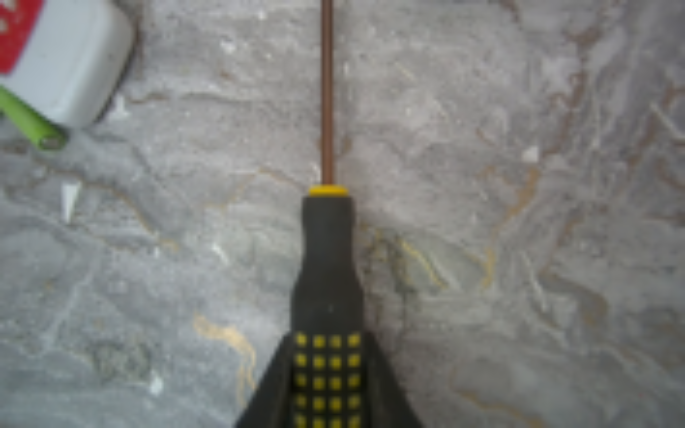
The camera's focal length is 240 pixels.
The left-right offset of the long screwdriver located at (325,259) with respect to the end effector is 1 mm to the right.
